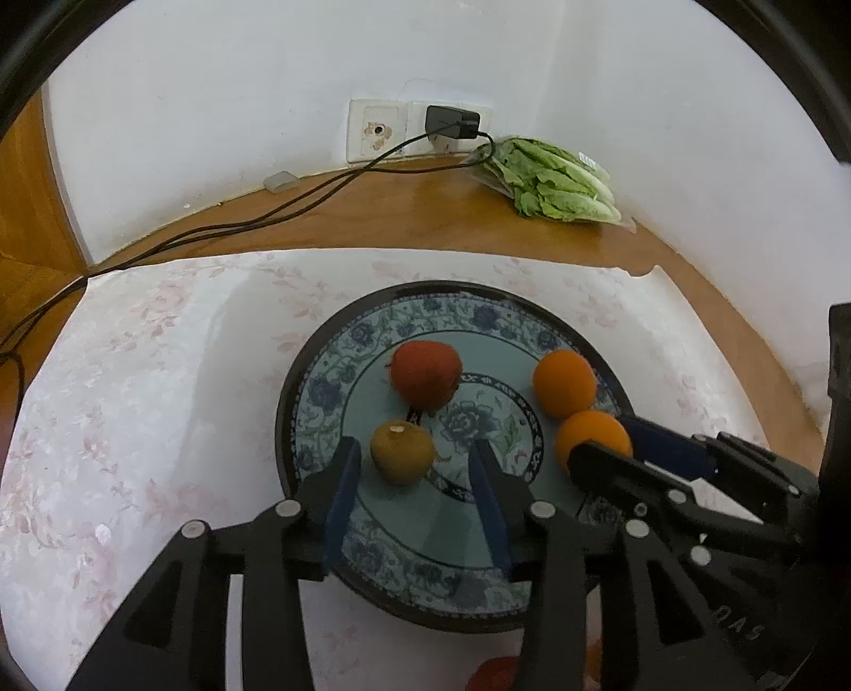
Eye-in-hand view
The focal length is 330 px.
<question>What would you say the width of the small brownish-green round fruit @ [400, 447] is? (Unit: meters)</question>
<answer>approximately 0.02 meters</answer>
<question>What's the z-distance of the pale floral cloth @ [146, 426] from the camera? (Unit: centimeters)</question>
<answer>approximately 12 centimeters</answer>
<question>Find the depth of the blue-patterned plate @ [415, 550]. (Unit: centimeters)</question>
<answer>approximately 11 centimeters</answer>
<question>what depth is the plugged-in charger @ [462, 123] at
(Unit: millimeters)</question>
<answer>approximately 325 millimeters</answer>
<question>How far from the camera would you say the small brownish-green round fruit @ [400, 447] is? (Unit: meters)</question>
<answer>approximately 0.12 meters</answer>
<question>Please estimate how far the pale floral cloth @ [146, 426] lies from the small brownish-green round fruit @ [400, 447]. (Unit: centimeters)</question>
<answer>approximately 13 centimeters</answer>
